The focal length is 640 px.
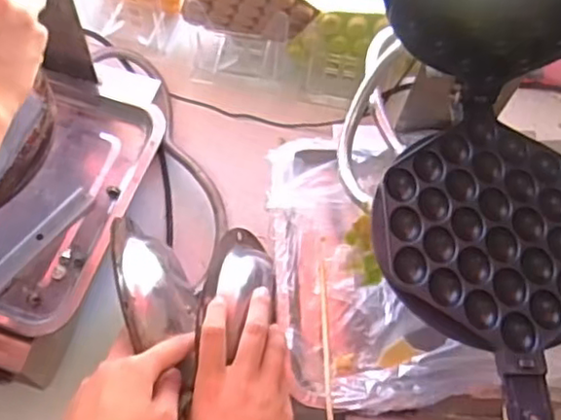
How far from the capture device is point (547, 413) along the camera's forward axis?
1.458 feet

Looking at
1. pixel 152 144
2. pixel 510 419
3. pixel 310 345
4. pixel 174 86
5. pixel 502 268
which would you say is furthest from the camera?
pixel 174 86

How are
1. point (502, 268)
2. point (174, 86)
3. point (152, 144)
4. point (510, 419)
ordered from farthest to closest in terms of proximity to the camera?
1. point (174, 86)
2. point (152, 144)
3. point (502, 268)
4. point (510, 419)

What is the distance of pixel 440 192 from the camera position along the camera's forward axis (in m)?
0.522

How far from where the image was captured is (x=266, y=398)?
1.559ft

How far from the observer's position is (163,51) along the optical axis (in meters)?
0.840

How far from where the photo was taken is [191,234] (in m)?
0.724

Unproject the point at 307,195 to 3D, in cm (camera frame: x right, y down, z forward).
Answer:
(2.6, -1.4, 62.3)

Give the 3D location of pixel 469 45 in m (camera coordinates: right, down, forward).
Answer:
(0.151, -0.131, 0.512)

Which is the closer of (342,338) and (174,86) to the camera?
(342,338)

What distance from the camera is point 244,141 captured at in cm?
78.6

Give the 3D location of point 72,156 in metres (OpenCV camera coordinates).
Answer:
(-0.215, -0.056, 0.664)

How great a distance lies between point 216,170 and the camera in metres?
0.766

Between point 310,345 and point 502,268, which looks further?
point 310,345

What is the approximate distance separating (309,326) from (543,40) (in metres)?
0.309

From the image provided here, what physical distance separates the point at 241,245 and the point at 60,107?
26.1cm

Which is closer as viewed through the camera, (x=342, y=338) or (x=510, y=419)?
(x=510, y=419)

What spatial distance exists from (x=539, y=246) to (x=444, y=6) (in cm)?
20.0

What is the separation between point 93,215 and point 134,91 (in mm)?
152

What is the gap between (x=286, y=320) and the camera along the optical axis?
56.4 cm

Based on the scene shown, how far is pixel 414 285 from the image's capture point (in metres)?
0.485

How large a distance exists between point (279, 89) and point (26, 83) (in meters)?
0.384

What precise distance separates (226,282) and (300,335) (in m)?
0.087
